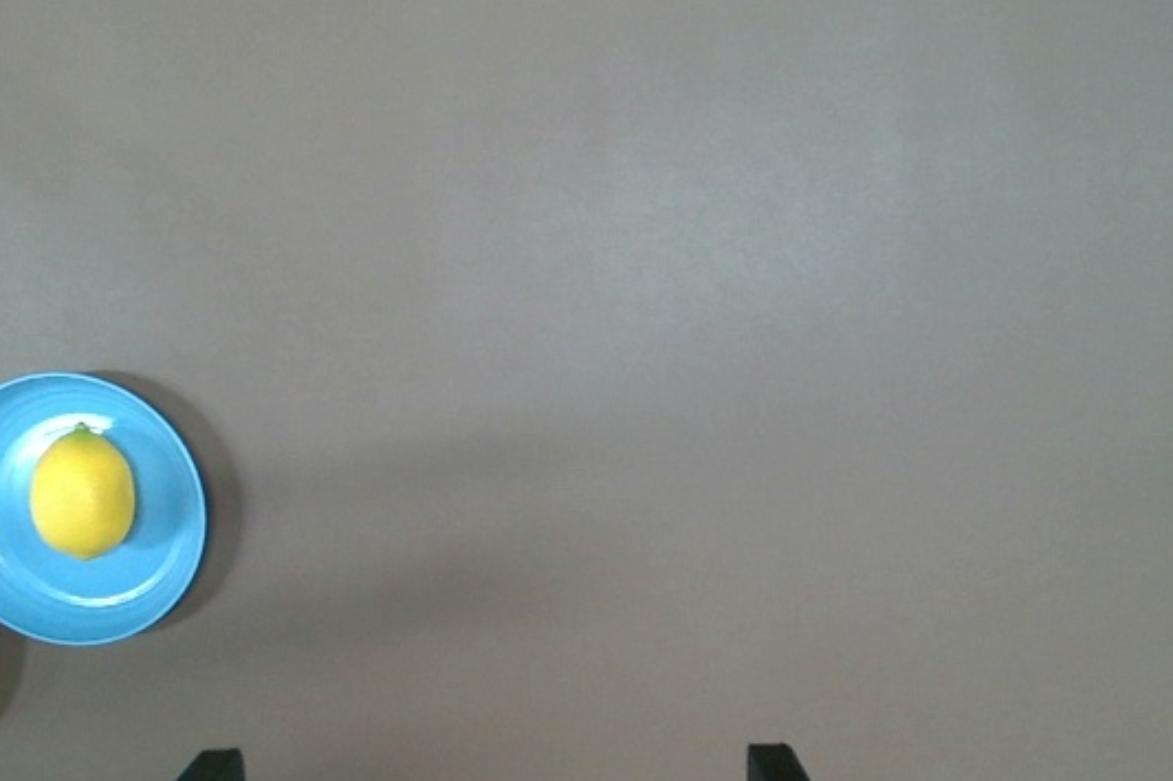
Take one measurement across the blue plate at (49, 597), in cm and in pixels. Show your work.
Physical size ≈ 19.6 cm
Opposite edges: (69, 375), (69, 643)
Size in the image = 643 - 375 = 268 px
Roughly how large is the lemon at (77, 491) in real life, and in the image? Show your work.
Physical size ≈ 7.6 cm
Opposite edges: (41, 455), (124, 537)
Size in the image = sqrt((124 - 41)^2 + (537 - 455)^2) = 117 px
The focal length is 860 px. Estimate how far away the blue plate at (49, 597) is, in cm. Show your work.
Distance from the camera = focal length * physical size / size in the image = 860 * 19.6 / 268 = 62.9 cm
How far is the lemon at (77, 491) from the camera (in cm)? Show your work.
Distance from the camera = focal length * physical size / size in the image = 860 * 7.6 / 117 = 55.9 cm
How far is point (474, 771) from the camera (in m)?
0.646
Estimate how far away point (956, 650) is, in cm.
62.2
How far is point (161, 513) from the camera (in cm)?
61.4
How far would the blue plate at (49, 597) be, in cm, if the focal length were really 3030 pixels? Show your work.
Distance from the camera = focal length * physical size / size in the image = 3030 * 19.6 / 268 = 221.6 cm
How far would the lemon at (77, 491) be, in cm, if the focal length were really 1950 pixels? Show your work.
Distance from the camera = focal length * physical size / size in the image = 1950 * 7.6 / 117 = 126.7 cm
